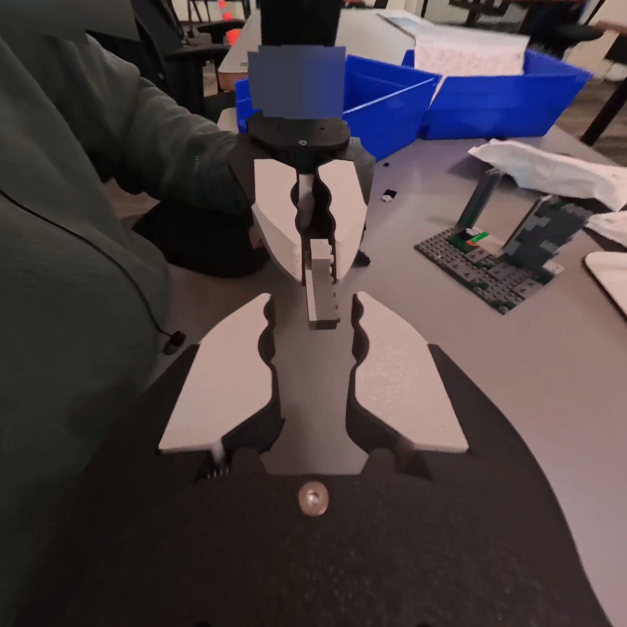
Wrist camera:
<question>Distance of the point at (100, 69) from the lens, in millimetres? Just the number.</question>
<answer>257</answer>
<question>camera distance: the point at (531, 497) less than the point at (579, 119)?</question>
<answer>Yes</answer>
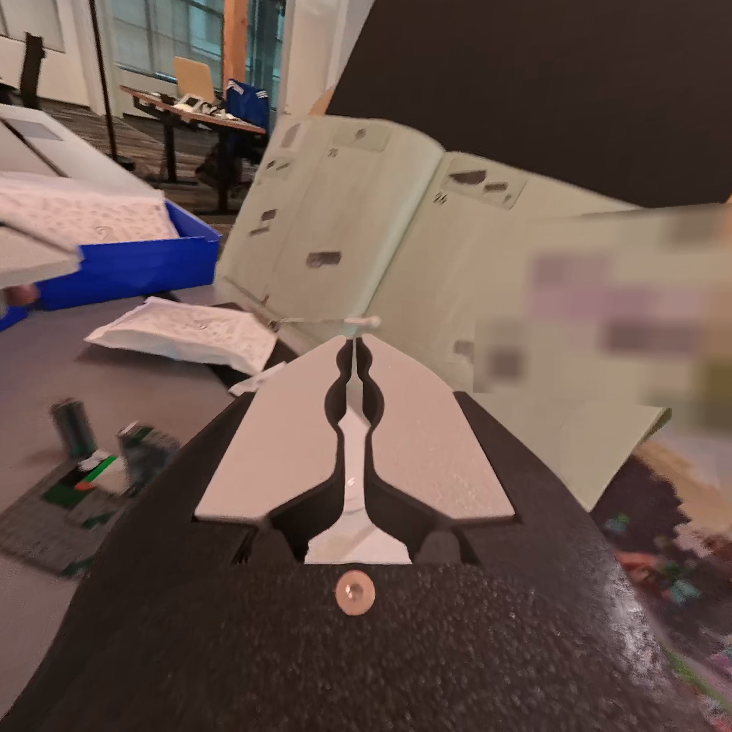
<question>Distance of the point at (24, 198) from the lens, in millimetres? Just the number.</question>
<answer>510</answer>
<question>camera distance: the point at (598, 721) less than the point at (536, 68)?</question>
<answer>Yes</answer>
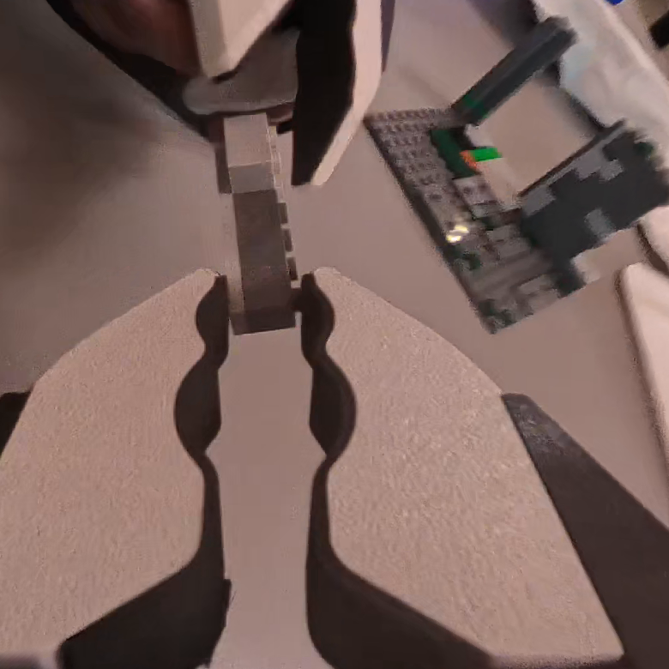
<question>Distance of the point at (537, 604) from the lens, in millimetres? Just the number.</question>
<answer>71</answer>
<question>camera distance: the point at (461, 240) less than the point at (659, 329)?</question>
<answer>Yes</answer>
